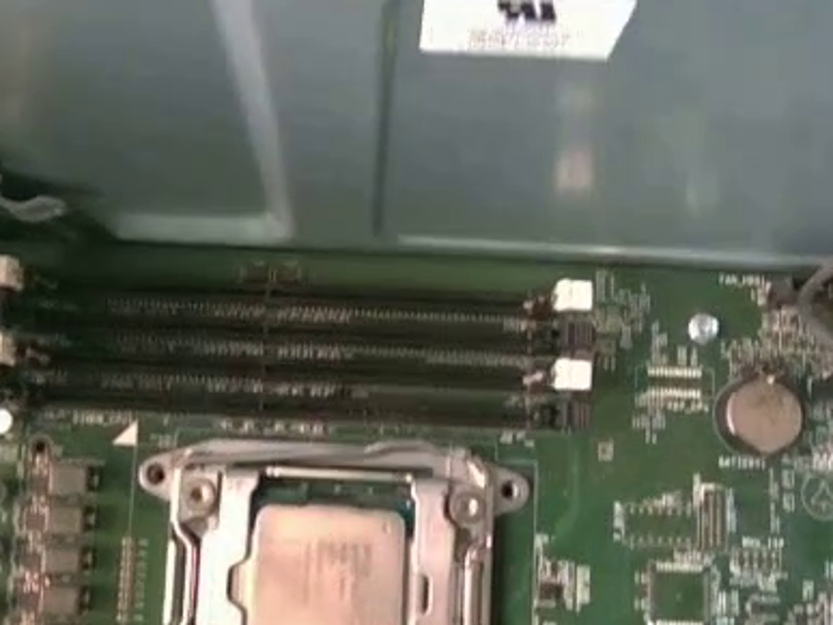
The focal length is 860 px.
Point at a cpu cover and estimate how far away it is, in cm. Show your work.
Pixel: (209, 574)
Edges: (167, 584), (492, 594)
Apparent span = √((492 - 167)² + (594 - 584)²) = 325 px
Actual span ≈ 8.4 cm
Distance from the camera = focal length · actual span / apparent span = 860 · 8.4 / 325 = 22.2 cm
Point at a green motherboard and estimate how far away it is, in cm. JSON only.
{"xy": [687, 565], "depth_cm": 22.6}
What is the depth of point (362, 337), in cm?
23.0
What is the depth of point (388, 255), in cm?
23.4
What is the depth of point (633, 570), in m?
0.23
